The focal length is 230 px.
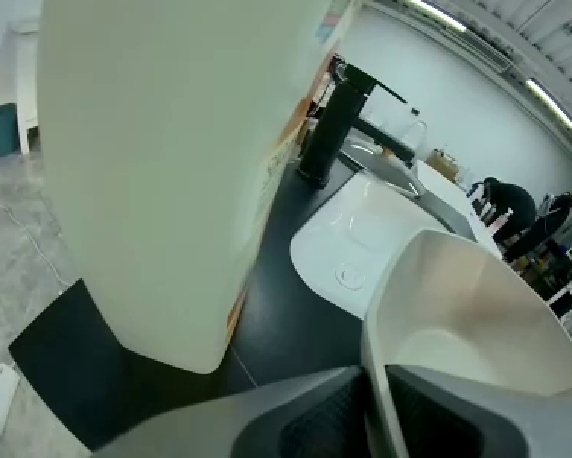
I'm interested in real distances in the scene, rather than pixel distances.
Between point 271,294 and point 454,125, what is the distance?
15.915 feet

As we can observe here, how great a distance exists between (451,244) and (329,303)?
0.127 m

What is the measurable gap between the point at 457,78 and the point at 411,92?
0.909m

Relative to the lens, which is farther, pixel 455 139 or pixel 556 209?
pixel 455 139

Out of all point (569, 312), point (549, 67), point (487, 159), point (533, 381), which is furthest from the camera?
point (487, 159)

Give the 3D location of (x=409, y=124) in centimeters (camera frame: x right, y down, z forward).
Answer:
(228.4, -215.0, 385.4)

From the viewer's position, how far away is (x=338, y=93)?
11.40 inches

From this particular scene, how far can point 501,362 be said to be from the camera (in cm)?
14.8

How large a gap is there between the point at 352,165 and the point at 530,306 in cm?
43.9

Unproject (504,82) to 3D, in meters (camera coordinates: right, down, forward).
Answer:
(3.488, -2.756, 2.436)

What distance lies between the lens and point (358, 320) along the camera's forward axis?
19.6 centimetres

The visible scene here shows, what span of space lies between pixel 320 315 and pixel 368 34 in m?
5.387

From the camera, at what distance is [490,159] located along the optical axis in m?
3.101

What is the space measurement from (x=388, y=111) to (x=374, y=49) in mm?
1296

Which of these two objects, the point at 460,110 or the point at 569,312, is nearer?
the point at 569,312

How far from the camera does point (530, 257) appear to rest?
2.126 metres

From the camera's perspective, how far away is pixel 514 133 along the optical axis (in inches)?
105.02

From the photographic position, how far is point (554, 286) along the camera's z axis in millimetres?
1607

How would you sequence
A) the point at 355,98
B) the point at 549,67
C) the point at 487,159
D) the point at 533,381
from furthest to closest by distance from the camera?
the point at 487,159 > the point at 549,67 > the point at 355,98 > the point at 533,381

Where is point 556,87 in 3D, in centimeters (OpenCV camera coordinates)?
(348.3, -222.0, 147.7)

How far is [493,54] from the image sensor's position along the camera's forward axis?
7.263 feet

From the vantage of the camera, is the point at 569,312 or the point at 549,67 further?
the point at 549,67

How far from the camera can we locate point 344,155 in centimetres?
50.9
